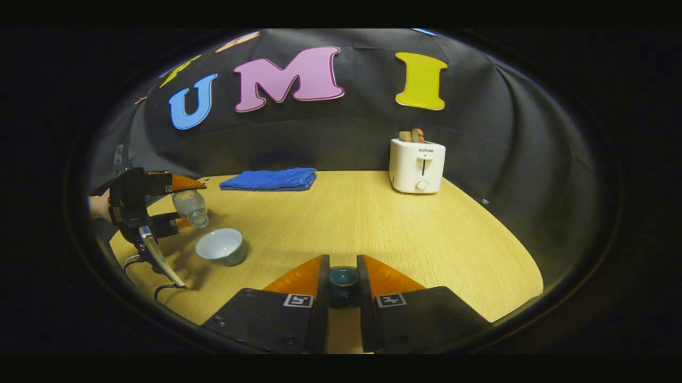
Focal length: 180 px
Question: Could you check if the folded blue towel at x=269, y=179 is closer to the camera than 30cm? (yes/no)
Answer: no

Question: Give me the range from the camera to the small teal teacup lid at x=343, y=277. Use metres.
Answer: 0.111m

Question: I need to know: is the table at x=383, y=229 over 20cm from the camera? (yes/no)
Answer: yes

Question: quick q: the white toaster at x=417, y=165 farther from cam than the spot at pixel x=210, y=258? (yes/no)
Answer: yes

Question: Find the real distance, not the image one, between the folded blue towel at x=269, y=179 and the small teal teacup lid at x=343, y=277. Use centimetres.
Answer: 50.6cm

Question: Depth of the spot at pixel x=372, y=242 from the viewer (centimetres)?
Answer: 26.5cm

